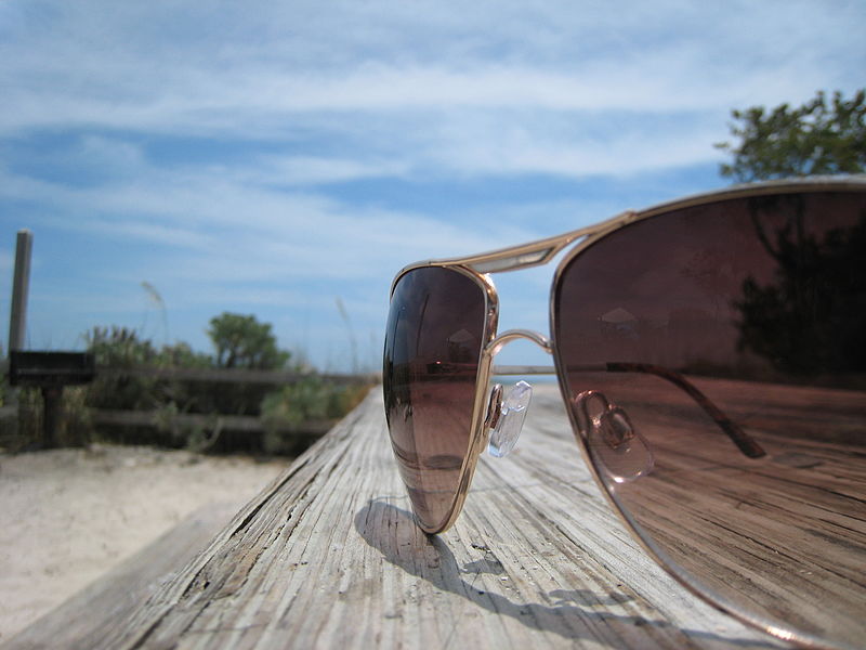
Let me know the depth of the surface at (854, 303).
17.6 centimeters

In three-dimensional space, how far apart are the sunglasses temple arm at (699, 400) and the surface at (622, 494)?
3.1 centimeters

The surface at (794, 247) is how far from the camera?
17.8 centimeters

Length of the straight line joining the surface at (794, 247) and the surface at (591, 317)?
5.0 centimeters

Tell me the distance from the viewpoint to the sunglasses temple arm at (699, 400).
19.2 centimeters

